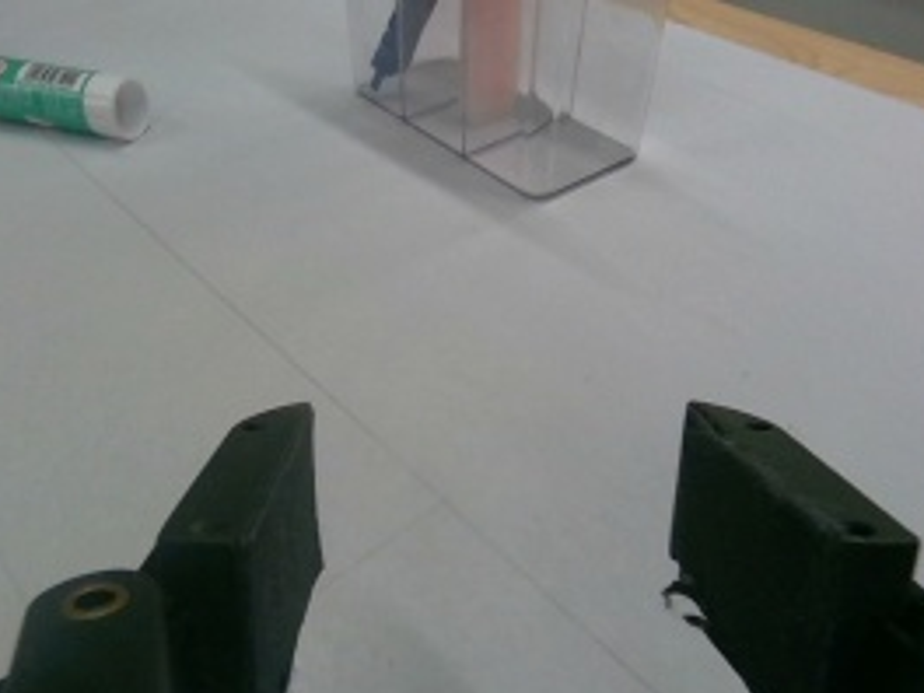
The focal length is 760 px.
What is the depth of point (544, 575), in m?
0.18
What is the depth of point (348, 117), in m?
0.33
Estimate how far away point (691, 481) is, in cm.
9.8
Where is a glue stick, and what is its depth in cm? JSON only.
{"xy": [40, 92], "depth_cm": 31.2}
